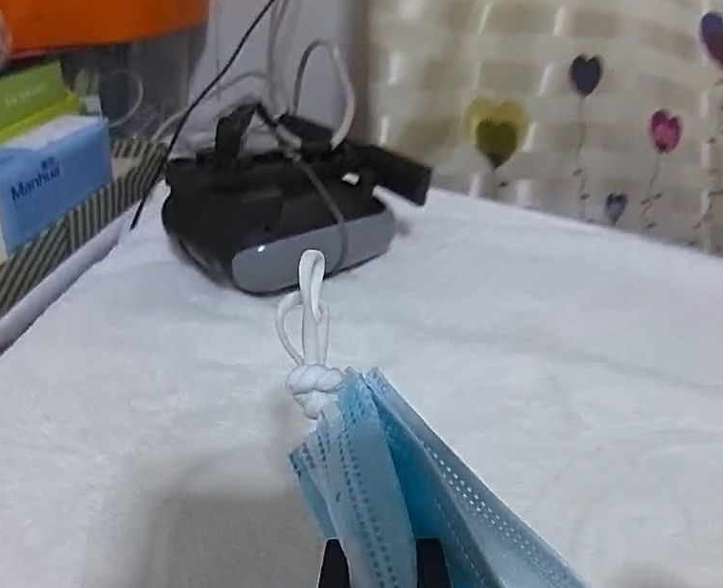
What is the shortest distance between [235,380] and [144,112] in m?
0.476

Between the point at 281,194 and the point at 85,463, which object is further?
the point at 281,194

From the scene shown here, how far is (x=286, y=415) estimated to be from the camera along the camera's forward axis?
0.267 metres

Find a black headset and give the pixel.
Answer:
(272, 213)

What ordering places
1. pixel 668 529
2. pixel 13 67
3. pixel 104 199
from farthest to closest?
pixel 13 67 → pixel 104 199 → pixel 668 529

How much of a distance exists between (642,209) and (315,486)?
0.637 meters

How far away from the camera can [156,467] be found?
234mm

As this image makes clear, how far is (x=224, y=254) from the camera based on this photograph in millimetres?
330

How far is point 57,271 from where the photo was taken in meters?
0.396

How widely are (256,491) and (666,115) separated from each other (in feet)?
1.943

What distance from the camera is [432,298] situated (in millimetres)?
361

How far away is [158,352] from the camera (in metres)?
0.302

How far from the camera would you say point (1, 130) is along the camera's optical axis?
0.395m

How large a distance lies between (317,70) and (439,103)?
189mm

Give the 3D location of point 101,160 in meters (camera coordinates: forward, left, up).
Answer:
(0.434, 0.205, 0.113)

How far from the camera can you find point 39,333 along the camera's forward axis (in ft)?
1.022

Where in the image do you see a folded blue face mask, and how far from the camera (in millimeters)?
(406, 509), 99 millimeters

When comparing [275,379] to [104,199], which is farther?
[104,199]

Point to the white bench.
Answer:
(569, 346)

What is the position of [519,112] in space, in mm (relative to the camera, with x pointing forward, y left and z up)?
(573, -158, 190)
